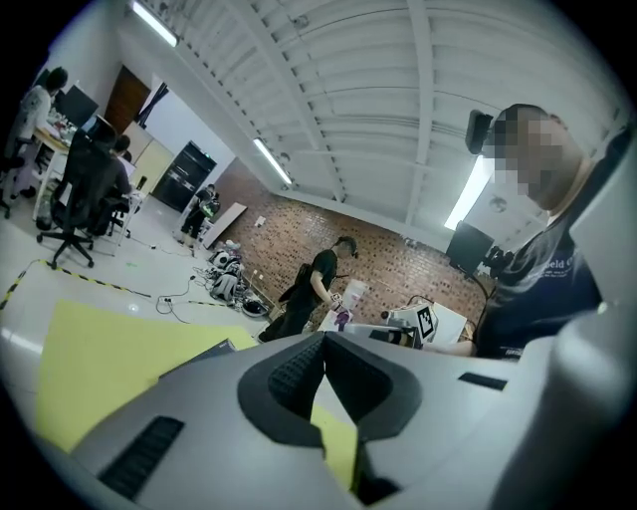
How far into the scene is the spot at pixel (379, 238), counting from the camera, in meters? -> 2.70 m.
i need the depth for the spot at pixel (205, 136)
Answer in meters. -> 4.93 m.
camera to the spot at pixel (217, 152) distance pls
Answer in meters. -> 5.80 m.
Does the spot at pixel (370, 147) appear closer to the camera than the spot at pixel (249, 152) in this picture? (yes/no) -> Yes.
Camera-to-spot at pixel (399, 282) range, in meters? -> 2.31 m.
